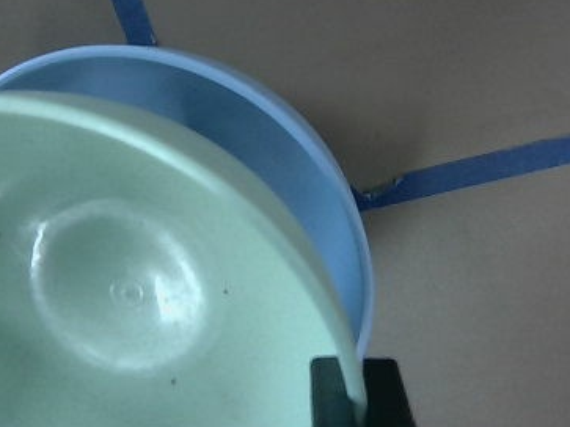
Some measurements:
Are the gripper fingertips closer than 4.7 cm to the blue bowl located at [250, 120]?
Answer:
Nope.
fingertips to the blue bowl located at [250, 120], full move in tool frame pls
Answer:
Left 2.7 cm, up 5.7 cm and forward 7.0 cm.
